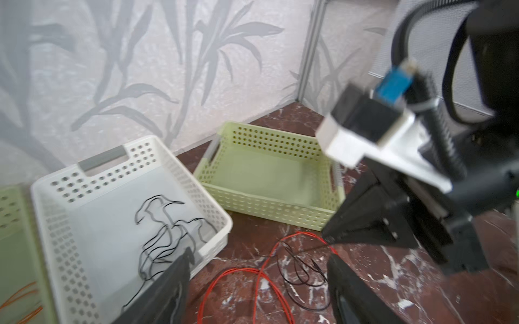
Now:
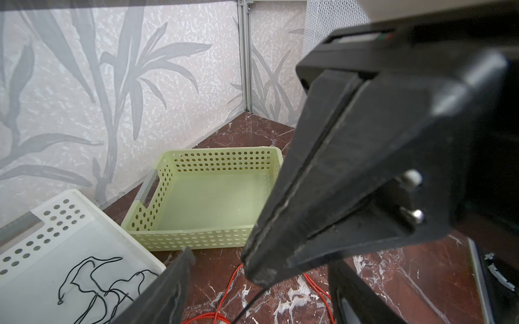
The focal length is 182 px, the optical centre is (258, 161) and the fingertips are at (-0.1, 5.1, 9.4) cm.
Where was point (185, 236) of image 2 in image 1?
[242, 199]
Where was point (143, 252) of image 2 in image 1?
[212, 201]
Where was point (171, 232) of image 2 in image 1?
[233, 191]
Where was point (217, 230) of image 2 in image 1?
[274, 202]
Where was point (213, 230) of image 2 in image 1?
[270, 201]
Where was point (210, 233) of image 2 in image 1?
[265, 202]
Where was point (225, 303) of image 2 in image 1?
[267, 265]
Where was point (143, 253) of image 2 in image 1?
[211, 203]
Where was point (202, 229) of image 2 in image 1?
[260, 196]
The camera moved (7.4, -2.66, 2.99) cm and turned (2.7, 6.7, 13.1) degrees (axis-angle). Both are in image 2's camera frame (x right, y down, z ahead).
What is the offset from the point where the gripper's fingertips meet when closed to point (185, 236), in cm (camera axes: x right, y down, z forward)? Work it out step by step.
Same point in image 1: (242, 199)
Lens distortion: small
Without the rotation = (242, 199) rotated by (-2.7, -6.7, -13.1) degrees = (230, 214)
Shift in x = 230 − 185 = 45 px
Pixels from centre = 230 − 258 = -28 px
Depth = (focal length × move right − pixels from centre × move ahead) ÷ shift = (182 × 7.4 − (-28) × 2.99) ÷ 45 = (1346.8 − (-83.72)) ÷ 45 = 1430.52 ÷ 45 = 31.8 cm
Right of the camera ≈ -12.7 cm
Down from the camera ≈ 12.4 cm
From the fingertips = (right, down, depth) − fingertips = (-12.7, 12.4, 31.8) − (-0.1, 5.1, 9.4) = (-12.6, 7.3, 22.4) cm
Would closing now pinch that exact spot? no
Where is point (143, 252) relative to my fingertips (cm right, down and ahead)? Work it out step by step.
Same point in image 1: (212, 201)
Lens distortion: small
Without the rotation = (212, 201) rotated by (-2.7, -6.7, -13.1) degrees = (200, 224)
Shift in x = 200 − 143 = 57 px
Pixels from centre = 200 − 258 = -58 px
Depth = (focal length × move right − pixels from centre × move ahead) ÷ shift = (182 × 7.4 − (-58) × 2.99) ÷ 57 = (1346.8 − (-173.42)) ÷ 57 = 1520.22 ÷ 57 = 26.7 cm
Right of the camera ≈ -16.9 cm
Down from the camera ≈ 12.6 cm
From the fingertips = (right, down, depth) − fingertips = (-16.9, 12.6, 26.7) − (-0.1, 5.1, 9.4) = (-16.8, 7.5, 17.3) cm
Would closing now pinch that exact spot? no
